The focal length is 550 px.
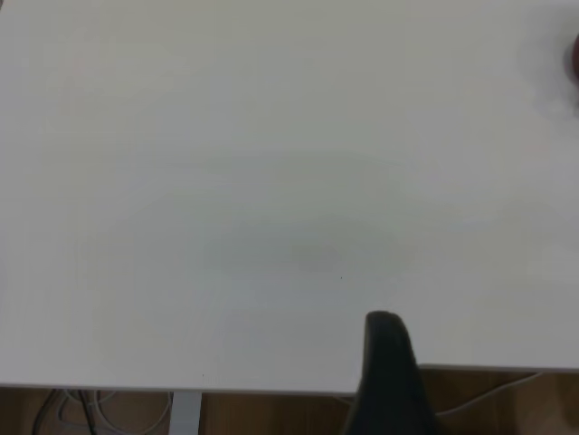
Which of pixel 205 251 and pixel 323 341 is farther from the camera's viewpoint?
pixel 205 251

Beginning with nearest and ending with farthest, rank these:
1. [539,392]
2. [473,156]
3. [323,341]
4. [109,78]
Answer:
[323,341]
[473,156]
[109,78]
[539,392]

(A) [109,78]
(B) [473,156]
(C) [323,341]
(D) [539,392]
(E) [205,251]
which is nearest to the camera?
(C) [323,341]

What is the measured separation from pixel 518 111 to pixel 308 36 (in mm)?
231

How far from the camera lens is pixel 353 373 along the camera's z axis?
0.321 ft

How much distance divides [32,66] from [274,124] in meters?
0.262

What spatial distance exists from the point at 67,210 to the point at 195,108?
15.8 centimetres

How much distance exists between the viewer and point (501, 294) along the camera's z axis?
0.481 metres

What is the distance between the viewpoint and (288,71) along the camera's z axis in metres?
0.579

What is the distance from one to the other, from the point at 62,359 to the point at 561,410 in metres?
1.330

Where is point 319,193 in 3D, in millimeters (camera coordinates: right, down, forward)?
(23, -29, 521)

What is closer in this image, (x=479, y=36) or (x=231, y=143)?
(x=231, y=143)

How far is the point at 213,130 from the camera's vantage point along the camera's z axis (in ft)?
1.802

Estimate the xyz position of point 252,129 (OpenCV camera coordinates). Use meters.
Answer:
(-0.043, -0.094, 0.550)

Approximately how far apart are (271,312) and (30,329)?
20.2 cm

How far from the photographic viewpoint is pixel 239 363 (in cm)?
45.7

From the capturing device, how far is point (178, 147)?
1.775 feet

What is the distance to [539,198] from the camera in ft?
1.702

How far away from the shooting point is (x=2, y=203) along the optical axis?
51.6 centimetres

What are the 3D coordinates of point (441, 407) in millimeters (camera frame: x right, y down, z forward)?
(367, 463, 1412)

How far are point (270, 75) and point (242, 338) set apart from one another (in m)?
0.274

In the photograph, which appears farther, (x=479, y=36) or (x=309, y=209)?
(x=479, y=36)

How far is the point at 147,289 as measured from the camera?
48.2cm
